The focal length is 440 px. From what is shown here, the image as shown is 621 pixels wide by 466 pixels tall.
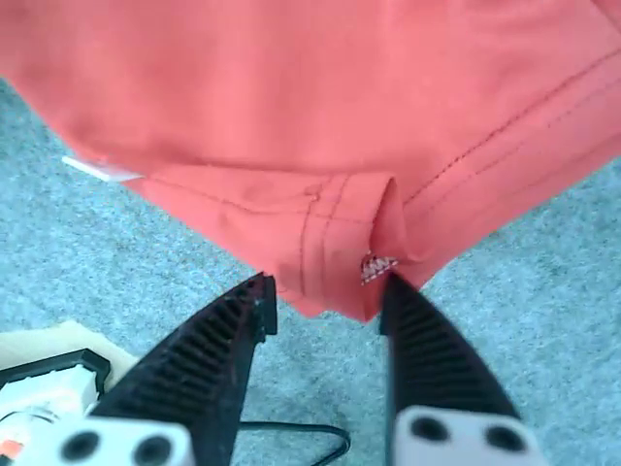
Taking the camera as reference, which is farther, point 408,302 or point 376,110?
point 376,110

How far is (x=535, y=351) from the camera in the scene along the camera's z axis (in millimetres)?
199

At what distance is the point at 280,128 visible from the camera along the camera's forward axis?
0.153 metres

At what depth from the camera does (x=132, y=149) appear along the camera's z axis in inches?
6.22

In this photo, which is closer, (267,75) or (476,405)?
(476,405)

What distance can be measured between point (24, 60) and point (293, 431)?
20.5 cm

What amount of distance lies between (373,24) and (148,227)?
0.115 m

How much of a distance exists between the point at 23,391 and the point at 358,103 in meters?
0.210

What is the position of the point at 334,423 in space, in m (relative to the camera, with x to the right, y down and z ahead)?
(0.015, 0.102, 0.229)

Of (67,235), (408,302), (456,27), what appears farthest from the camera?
(67,235)

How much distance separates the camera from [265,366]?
0.213m

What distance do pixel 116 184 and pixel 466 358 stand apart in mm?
141

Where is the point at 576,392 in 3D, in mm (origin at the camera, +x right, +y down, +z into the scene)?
(129, 78, 209)

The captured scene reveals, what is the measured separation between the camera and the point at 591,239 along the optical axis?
0.558 feet

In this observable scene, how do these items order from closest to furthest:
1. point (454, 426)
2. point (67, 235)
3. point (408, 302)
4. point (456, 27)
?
1. point (454, 426)
2. point (408, 302)
3. point (456, 27)
4. point (67, 235)

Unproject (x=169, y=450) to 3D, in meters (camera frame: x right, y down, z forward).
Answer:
(-0.022, 0.037, 0.073)

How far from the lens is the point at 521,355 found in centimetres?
20.1

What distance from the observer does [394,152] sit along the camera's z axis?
0.153 m

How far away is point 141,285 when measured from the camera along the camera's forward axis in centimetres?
19.6

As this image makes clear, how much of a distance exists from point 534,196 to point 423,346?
8.1 centimetres

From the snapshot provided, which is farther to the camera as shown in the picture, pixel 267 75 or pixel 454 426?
pixel 267 75

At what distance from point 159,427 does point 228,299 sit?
44mm

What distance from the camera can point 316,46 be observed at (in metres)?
0.145
